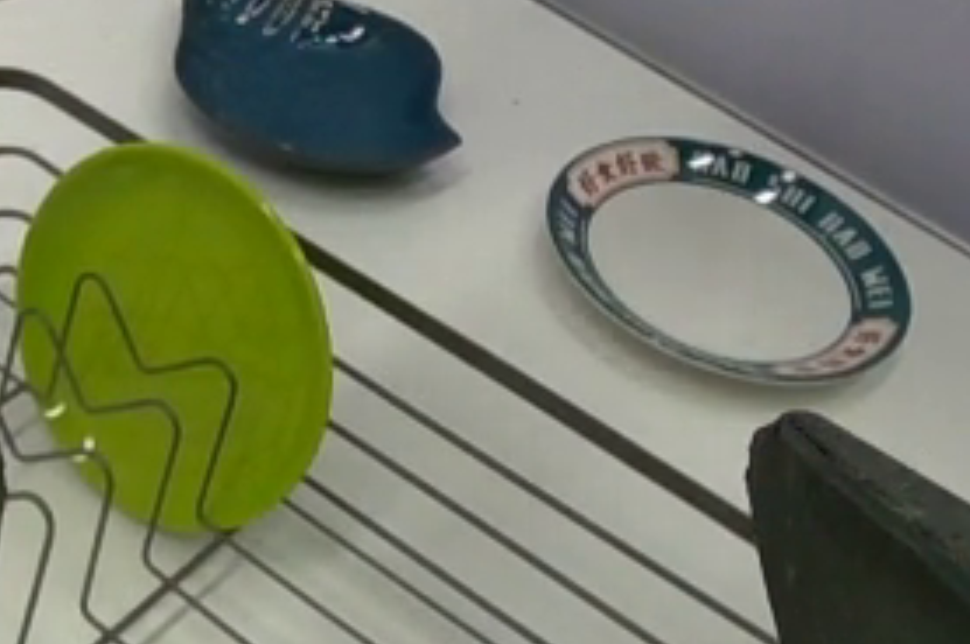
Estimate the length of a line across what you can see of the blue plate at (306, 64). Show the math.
Physical size ≈ 15.0 cm
Edge pixels: (178, 49), (443, 115)
Apparent size = √((443 − 178)² + (115 − 49)²) = 273 px
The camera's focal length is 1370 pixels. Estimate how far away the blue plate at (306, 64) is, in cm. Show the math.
Depth = focal length × physical size ÷ apparent size = 1370 × 15.0 ÷ 273 = 75.3 cm
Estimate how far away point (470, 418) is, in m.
0.62
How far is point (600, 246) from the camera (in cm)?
72.7
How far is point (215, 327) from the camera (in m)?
0.50
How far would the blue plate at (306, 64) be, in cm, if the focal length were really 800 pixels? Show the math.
Depth = focal length × physical size ÷ apparent size = 800 × 15.0 ÷ 273 = 44.0 cm
